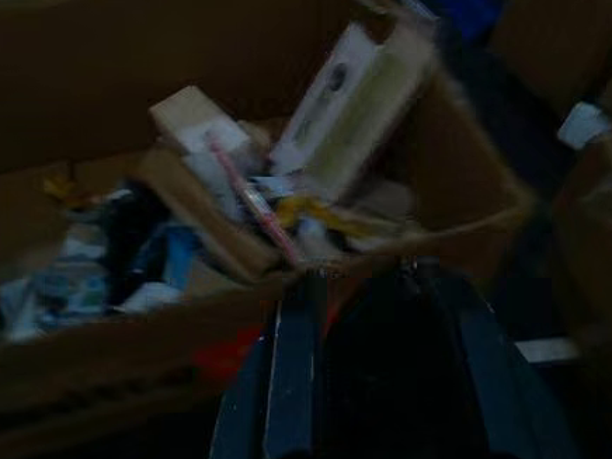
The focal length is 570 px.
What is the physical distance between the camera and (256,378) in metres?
0.075

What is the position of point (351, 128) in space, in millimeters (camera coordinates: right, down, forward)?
(37, -82, 461)

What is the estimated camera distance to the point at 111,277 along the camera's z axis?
431 mm

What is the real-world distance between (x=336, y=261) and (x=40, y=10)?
356mm

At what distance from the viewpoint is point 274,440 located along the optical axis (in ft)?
0.217

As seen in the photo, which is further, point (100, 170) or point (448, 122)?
point (100, 170)

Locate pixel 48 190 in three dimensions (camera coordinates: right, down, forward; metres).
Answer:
(-0.247, -0.038, 0.560)

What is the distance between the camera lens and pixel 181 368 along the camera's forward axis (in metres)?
0.369

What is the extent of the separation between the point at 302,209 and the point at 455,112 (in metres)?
0.144

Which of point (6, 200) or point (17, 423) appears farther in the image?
point (6, 200)

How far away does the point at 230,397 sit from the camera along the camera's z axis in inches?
2.89

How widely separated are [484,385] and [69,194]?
55.1cm

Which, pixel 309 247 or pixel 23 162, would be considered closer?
pixel 309 247

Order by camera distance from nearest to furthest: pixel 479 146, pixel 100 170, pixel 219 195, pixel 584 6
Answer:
pixel 479 146, pixel 219 195, pixel 100 170, pixel 584 6

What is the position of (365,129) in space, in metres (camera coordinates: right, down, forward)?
(0.048, -0.079, 0.452)

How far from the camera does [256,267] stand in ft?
1.423

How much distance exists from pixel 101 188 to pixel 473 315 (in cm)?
53.9

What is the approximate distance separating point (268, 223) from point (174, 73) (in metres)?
0.206

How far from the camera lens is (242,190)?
461 millimetres

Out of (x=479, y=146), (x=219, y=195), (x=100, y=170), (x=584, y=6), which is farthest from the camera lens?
(x=584, y=6)

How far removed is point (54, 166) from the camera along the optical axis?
589mm

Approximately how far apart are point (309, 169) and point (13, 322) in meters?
0.266

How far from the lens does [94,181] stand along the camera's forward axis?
0.576m
